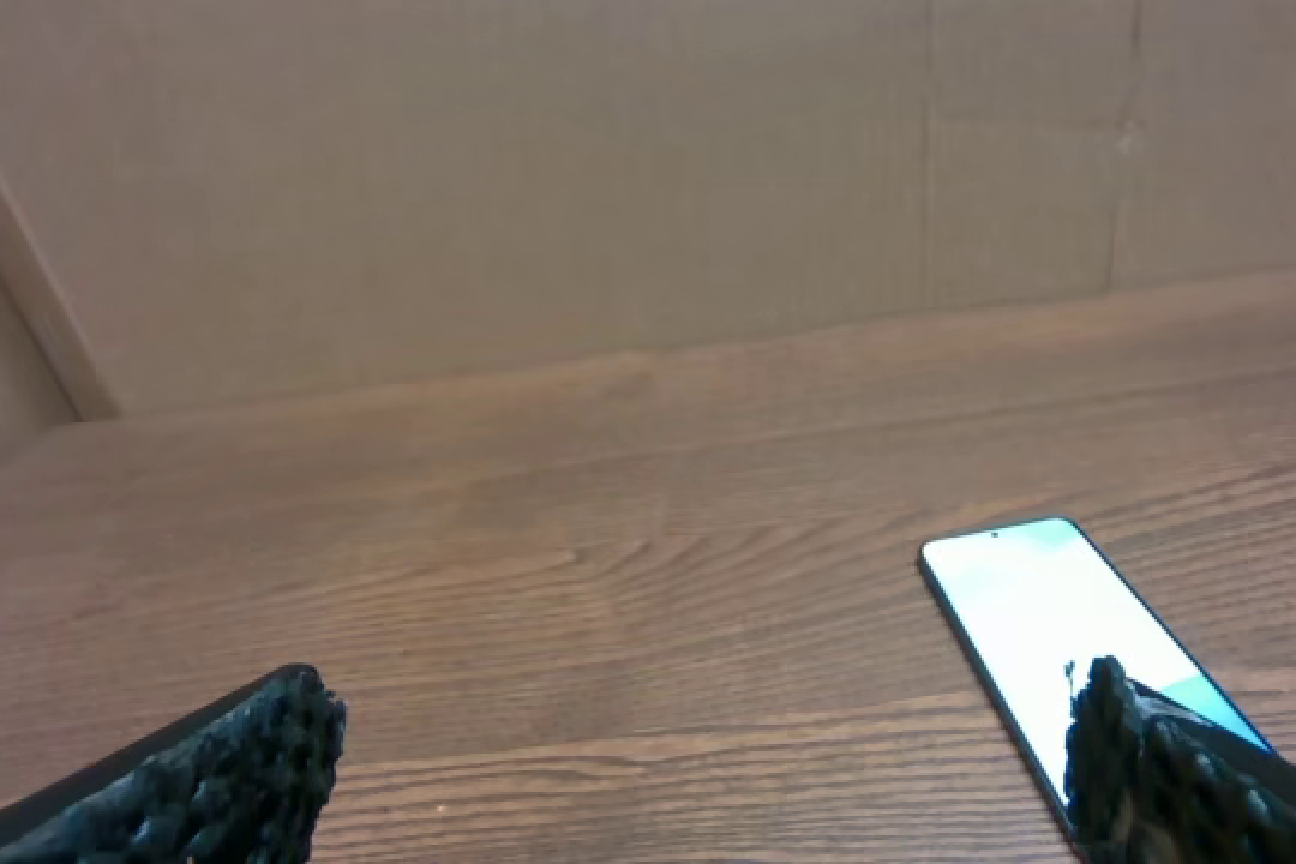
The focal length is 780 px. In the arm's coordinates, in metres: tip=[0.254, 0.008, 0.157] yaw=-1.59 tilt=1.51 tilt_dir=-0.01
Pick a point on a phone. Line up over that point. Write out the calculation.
Phone: at (1042, 608)
Where the gripper would land: below the picture
Gap right in the picture ≈ 0.119 m
Gap up in the picture ≈ 0.174 m
Picture right, in the arm's axes = (cos(yaw), sin(yaw)) = (cos(-1.59), sin(-1.59)) = (-0.019, -1.000)
Picture up, in the arm's axes = (-sin(yaw), cos(yaw)) = (1.000, -0.019)
Move = gap right * picture right + gap up * picture up = 0.119 * (-0.019, -1.000) + 0.174 * (1.000, -0.019) = (0.172, -0.122) m
New position = tip + move = (0.254, 0.008) + (0.172, -0.122) = (0.426, -0.114) m
Length of the move = sqrt(0.172^2 + (-0.122)^2) = 0.211 m
Lined up already (within 0.02 m)? 0.211 >= 0.02, so no
